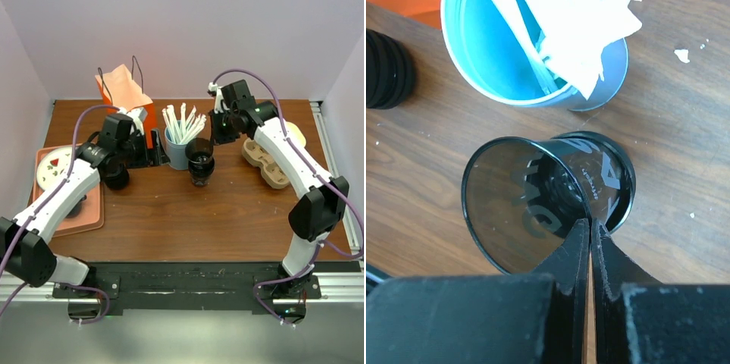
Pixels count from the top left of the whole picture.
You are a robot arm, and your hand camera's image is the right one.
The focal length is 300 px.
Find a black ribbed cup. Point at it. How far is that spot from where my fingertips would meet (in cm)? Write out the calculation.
Where the fingertips would meet: at (590, 222), depth ~ 14.9 cm
Black ribbed cup: at (375, 64), depth ~ 32.0 cm
Ahead = object depth - fingertip depth = 32.0 - 14.9 = 17.1 cm
Right of the fingertips ~ -23.5 cm
Down from the fingertips ~ -15.1 cm
Distance = sqrt(ahead**2 + right**2 + down**2) = sqrt(17.1**2 + (-23.5)**2 + (-15.1)**2) = 32.8 cm
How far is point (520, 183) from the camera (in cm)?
21.0
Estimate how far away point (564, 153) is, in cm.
16.0
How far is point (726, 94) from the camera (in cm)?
30.5
